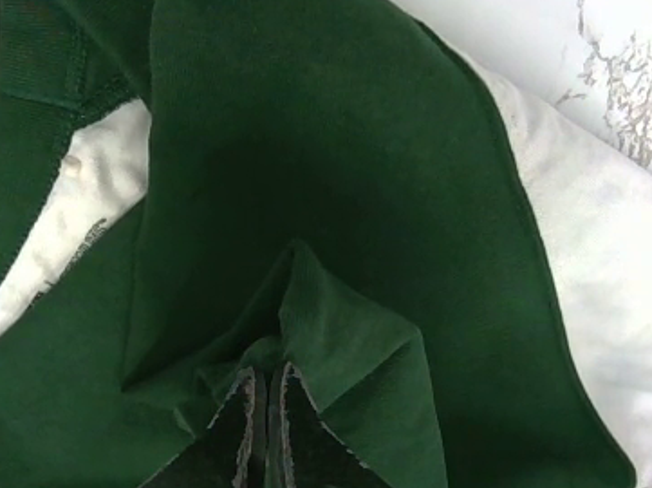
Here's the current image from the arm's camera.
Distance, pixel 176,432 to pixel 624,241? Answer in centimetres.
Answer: 18.0
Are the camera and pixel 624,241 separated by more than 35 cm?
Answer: No
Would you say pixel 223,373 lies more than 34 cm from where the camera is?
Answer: No
